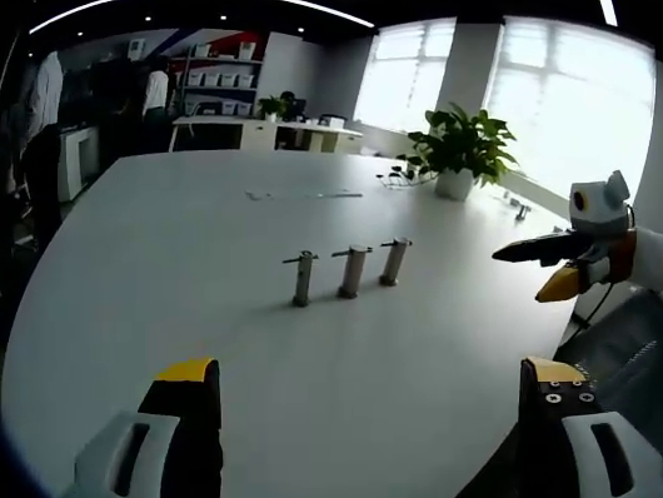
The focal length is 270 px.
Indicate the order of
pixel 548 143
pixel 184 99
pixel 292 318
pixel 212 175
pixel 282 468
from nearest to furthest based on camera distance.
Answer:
pixel 282 468
pixel 292 318
pixel 212 175
pixel 548 143
pixel 184 99

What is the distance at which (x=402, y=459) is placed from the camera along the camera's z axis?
0.147m

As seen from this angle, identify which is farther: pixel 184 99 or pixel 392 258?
pixel 184 99

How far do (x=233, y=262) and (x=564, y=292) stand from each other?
37.9 cm

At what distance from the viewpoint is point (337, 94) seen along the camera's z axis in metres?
4.503

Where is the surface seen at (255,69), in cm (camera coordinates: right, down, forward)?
(-163.8, -356.1, 428.5)

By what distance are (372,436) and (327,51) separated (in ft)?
20.761

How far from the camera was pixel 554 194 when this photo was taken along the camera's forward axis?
1.699m

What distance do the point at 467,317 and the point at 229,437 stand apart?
0.307 meters

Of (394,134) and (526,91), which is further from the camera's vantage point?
(394,134)

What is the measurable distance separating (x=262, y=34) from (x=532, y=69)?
4.919m

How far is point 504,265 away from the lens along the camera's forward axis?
0.471 m

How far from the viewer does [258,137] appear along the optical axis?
2748mm

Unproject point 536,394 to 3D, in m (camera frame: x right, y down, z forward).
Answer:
(0.075, 0.056, 0.066)

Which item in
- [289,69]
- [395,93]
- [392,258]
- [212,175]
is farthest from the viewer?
[289,69]

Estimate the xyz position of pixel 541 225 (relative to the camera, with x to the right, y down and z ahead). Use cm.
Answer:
(93.5, -10.6, 91.6)

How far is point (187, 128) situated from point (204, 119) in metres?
1.370

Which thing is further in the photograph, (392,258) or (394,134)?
(394,134)

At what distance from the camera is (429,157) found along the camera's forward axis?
83.2 centimetres

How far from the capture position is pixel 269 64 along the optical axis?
433.3 centimetres

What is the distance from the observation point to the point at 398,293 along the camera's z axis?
1.105 feet

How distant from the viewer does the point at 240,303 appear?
0.275m

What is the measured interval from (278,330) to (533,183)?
2.591m
